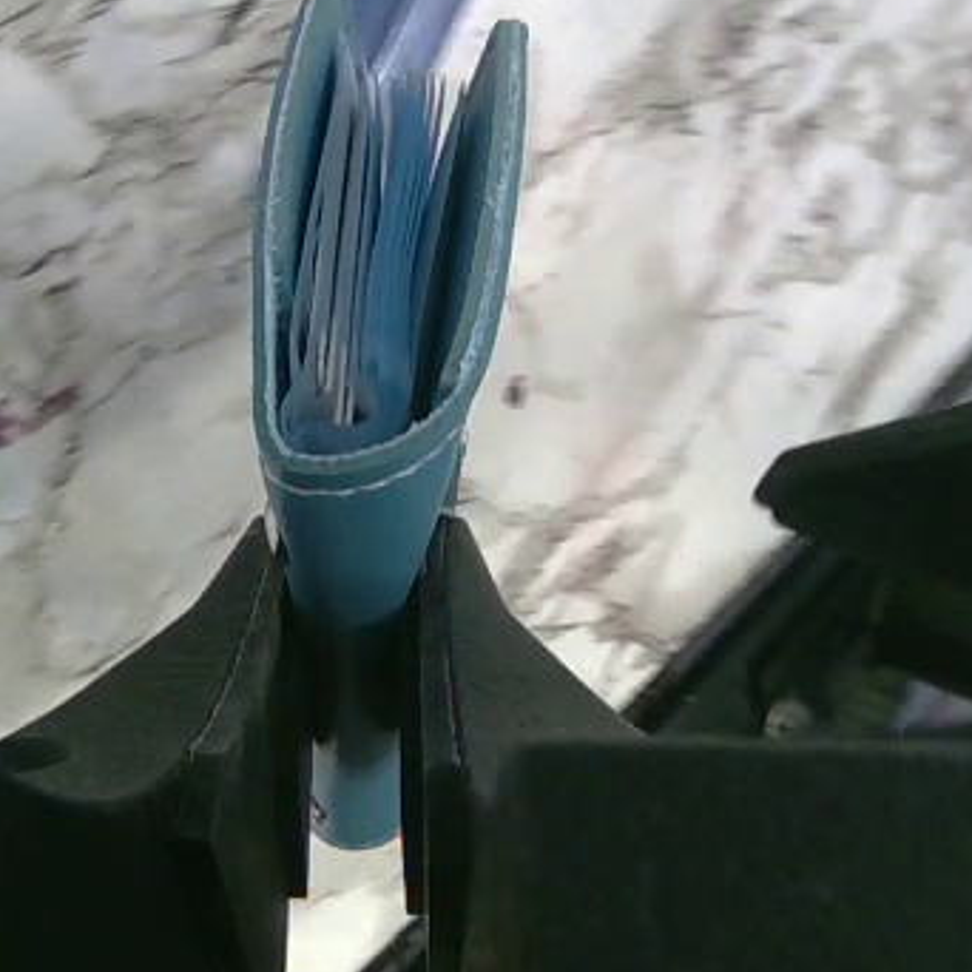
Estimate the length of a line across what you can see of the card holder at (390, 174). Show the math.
True size ~ 1.9 cm
Opposite edges: (255, 395), (464, 422)
Size in the image = sqrt((464 - 255)**2 + (422 - 395)**2) = 211 px
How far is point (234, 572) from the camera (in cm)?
12.0
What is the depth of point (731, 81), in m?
0.36
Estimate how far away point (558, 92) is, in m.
0.31
